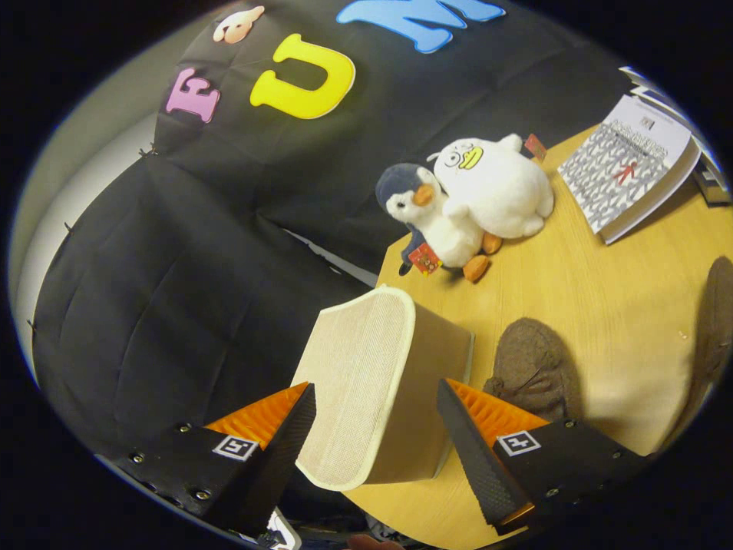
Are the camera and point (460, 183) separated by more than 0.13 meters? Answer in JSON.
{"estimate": true}

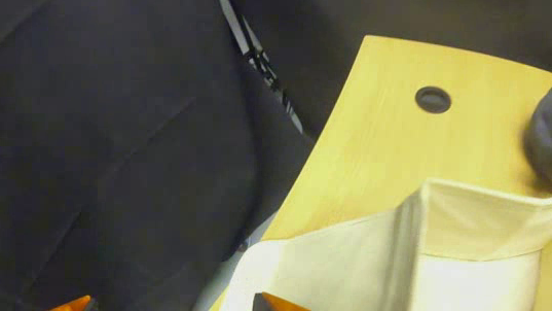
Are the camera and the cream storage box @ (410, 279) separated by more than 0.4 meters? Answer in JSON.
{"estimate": false}

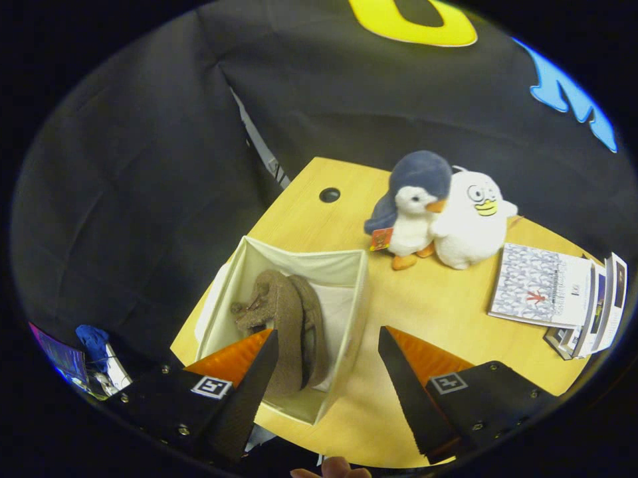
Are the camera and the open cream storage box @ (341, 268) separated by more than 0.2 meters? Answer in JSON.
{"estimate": true}

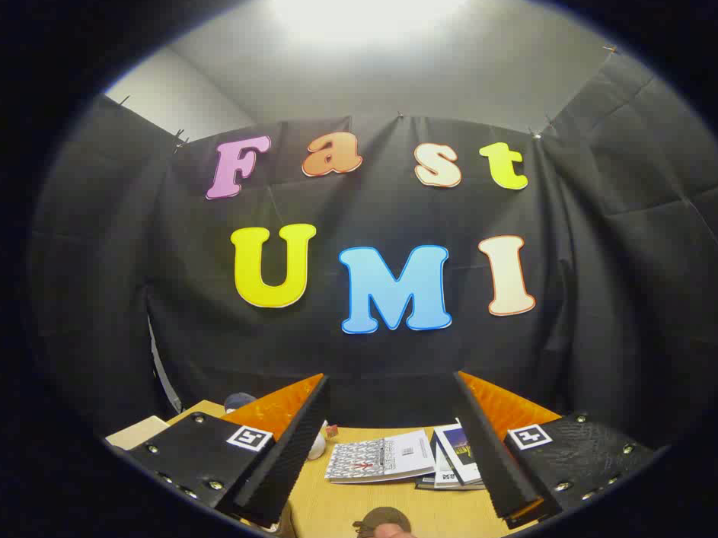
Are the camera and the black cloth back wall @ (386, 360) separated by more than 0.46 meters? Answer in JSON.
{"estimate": true}

